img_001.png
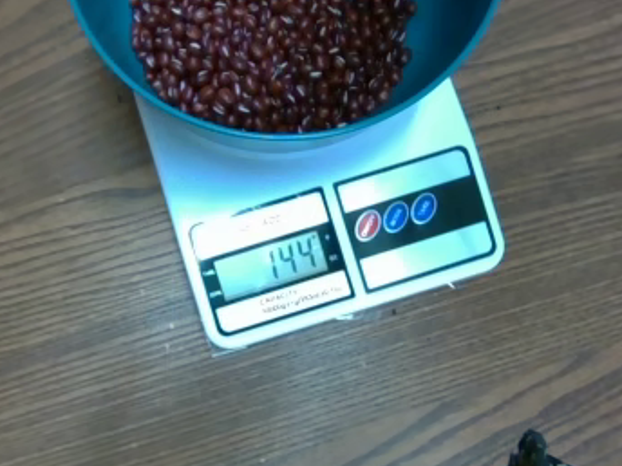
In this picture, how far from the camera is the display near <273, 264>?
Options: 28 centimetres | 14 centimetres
28 centimetres
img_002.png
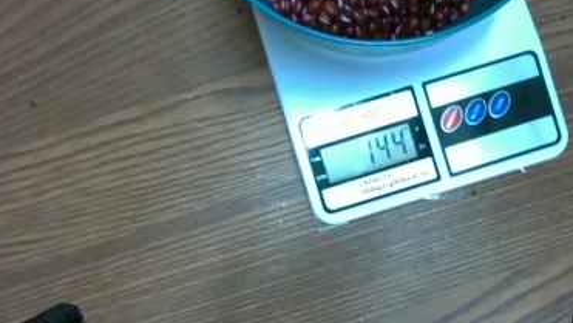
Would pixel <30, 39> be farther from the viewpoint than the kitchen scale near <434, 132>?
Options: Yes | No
Yes
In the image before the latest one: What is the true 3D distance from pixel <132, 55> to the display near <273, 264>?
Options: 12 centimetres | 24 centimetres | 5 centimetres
12 centimetres
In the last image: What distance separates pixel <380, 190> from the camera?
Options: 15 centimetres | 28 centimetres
28 centimetres
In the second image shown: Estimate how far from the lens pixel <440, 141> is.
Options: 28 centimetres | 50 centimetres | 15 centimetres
28 centimetres
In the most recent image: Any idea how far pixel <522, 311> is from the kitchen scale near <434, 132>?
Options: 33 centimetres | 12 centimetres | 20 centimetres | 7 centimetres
12 centimetres
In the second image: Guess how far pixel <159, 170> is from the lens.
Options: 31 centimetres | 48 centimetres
31 centimetres
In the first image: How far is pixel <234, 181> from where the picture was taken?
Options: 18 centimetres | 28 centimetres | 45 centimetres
28 centimetres
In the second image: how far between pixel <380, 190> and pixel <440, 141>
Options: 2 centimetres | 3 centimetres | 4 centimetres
4 centimetres
